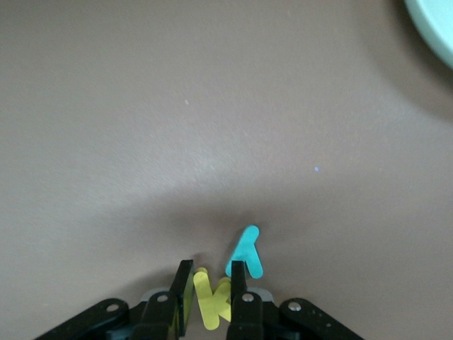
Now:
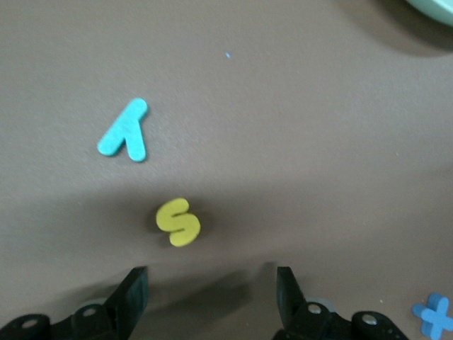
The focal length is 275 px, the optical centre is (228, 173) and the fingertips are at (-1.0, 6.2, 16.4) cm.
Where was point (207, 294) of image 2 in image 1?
out of view
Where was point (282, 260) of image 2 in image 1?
out of view
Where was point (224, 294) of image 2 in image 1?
out of view
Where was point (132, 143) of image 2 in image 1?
[252, 264]
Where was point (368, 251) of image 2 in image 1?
out of view
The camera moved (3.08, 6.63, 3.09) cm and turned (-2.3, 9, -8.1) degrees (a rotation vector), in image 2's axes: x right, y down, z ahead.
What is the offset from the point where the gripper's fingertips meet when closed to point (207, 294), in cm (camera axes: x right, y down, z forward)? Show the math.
Same point in image 1: out of view, so can't triangulate
Estimated depth ~ 15.8 cm
Right of the camera = (x - centre x) * depth / focal length = (207 - 228) * 15.8 / 275 = -1.2 cm
Down from the camera = (y - centre y) * depth / focal length = (294 - 173) * 15.8 / 275 = 7.0 cm
From the fingertips = (right, down, depth) - fingertips = (-1.2, 7.0, 15.8) - (-1.0, 6.2, 16.4) = (-0.2, 0.8, -0.6) cm
Is that point where the fingertips would close? yes
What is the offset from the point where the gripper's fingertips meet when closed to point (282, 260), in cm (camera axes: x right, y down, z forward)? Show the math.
Same point in image 1: out of view, so can't triangulate
Estimated depth ~ 16.9 cm
Right of the camera = (x - centre x) * depth / focal length = (282 - 228) * 16.9 / 275 = 3.3 cm
Down from the camera = (y - centre y) * depth / focal length = (260 - 173) * 16.9 / 275 = 5.3 cm
From the fingertips = (right, down, depth) - fingertips = (3.3, 5.3, 16.9) - (-1.0, 6.2, 16.4) = (4.3, -0.9, 0.5) cm
Is that point where the fingertips would close? maybe
